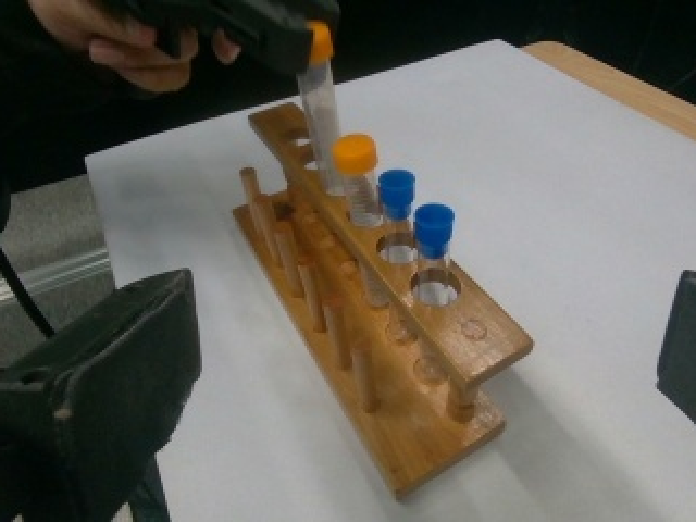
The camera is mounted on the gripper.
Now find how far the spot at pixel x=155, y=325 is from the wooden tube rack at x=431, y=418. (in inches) 7.7 inches
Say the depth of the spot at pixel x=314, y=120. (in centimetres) It's about 23.8 centimetres away.
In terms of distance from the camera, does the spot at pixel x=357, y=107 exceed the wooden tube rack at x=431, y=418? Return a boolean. True
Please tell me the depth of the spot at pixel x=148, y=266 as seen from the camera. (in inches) Close to 14.0 inches.
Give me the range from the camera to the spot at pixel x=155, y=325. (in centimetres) 7.5 centimetres or so.
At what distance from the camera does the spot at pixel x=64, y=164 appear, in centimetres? Around 130.8 centimetres.
